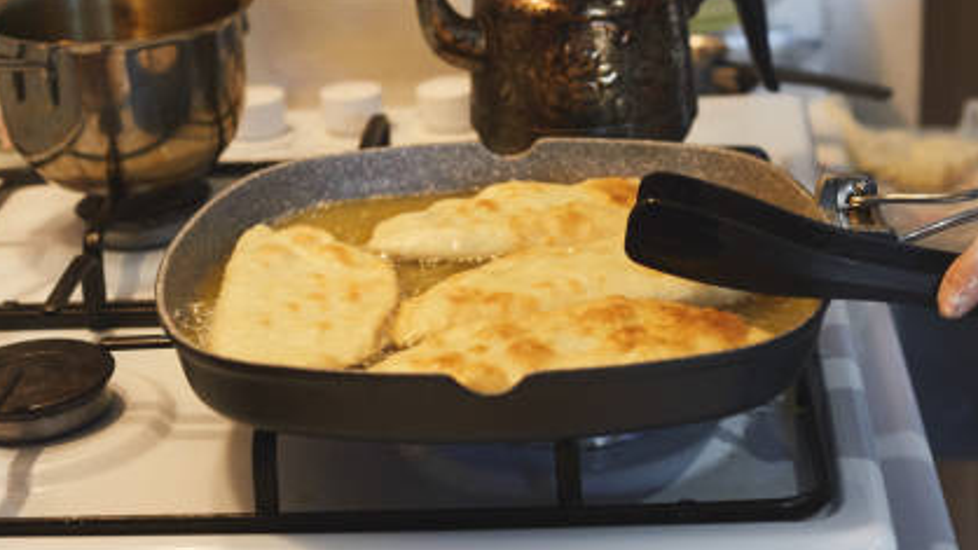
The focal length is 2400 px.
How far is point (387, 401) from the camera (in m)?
0.953
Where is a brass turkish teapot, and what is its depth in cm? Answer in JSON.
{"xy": [583, 36], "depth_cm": 122.5}
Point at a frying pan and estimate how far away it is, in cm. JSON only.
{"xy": [441, 392], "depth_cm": 95.3}
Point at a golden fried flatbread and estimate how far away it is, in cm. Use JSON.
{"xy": [574, 342], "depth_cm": 101.8}
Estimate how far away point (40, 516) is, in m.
1.024
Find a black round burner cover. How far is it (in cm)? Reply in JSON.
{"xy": [38, 377], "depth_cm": 109.3}
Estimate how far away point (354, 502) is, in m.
1.028
